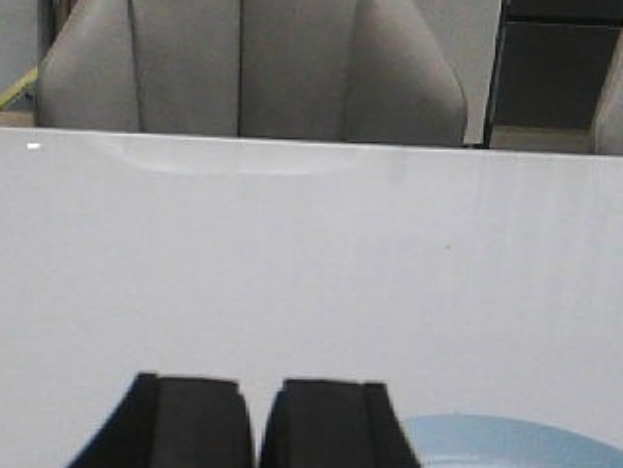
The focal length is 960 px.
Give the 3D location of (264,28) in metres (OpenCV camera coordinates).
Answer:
(-0.058, -0.252, 1.181)

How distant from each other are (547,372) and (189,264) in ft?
0.803

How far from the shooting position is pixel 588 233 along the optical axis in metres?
0.744

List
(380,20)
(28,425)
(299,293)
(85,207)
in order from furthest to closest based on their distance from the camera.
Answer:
(380,20) → (85,207) → (299,293) → (28,425)

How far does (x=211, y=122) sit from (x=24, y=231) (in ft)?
1.719

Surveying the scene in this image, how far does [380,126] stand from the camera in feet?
3.746

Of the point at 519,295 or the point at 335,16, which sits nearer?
the point at 519,295

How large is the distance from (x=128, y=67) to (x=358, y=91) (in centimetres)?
27.4

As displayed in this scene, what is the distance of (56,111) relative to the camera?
1.058 m

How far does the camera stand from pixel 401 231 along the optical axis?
728mm

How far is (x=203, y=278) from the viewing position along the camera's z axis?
625mm

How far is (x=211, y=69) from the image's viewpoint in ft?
3.863

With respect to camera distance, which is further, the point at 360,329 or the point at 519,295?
the point at 519,295

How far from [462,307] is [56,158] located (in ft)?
1.362

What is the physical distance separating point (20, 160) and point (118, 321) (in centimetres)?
32.7

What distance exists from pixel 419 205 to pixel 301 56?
448 millimetres

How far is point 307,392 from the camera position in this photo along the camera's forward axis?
0.363 ft

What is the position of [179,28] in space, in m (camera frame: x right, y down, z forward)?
(-0.159, -0.248, 1.155)

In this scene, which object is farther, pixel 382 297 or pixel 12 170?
pixel 12 170

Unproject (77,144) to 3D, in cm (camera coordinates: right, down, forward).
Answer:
(-21.7, -8.3, 88.5)

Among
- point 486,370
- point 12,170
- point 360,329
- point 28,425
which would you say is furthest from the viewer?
point 12,170

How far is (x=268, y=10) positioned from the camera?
1.177 meters

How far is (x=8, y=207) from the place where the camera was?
0.727m
